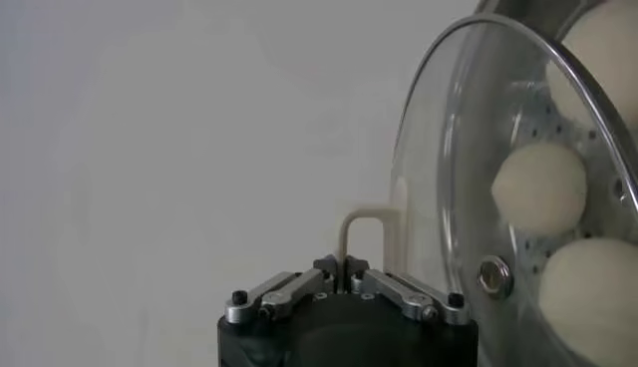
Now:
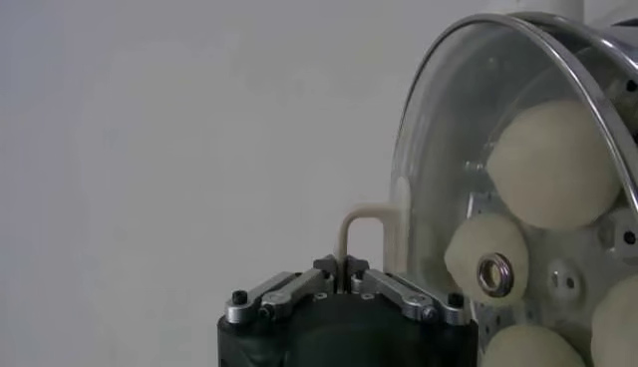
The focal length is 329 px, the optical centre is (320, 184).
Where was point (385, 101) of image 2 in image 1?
[412, 71]
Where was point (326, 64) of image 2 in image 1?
[353, 35]
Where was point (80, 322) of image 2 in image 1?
[111, 295]
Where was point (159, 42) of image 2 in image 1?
[190, 16]
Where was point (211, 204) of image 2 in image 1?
[240, 176]
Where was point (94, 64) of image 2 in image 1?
[127, 39]
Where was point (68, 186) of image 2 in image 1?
[101, 159]
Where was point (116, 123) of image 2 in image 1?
[148, 96]
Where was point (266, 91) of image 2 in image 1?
[295, 62]
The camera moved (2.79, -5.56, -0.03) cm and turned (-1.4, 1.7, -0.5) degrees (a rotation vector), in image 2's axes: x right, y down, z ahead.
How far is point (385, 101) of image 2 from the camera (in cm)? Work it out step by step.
In image 1: (412, 71)
Lens distortion: small
Corrected for the turn = (412, 71) rotated by (1.4, -1.7, 0.5) degrees = (403, 64)
Parallax in y = 64 - 101 = -37 px
Pixels from centre = 64 - 184 = -120 px
Depth = (focal length × move down - pixels from centre × move ahead) / parallax = (329 × (-5.56) - (-120) × (-0.03)) / (-37) = (-1829.24 - 3.6) / (-37) = -1832.84 / (-37) = 49.5 cm
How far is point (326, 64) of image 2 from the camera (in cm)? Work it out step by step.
In image 1: (353, 35)
Lens distortion: small
Corrected for the turn = (353, 35) rotated by (1.4, -1.7, 0.5) degrees = (345, 26)
Parallax in y = 26 - 64 = -38 px
Pixels from centre = 26 - 184 = -158 px
Depth = (focal length × move down - pixels from centre × move ahead) / parallax = (329 × (-5.56) - (-158) × (-0.03)) / (-38) = (-1829.24 - 4.74) / (-38) = -1833.98 / (-38) = 48.3 cm
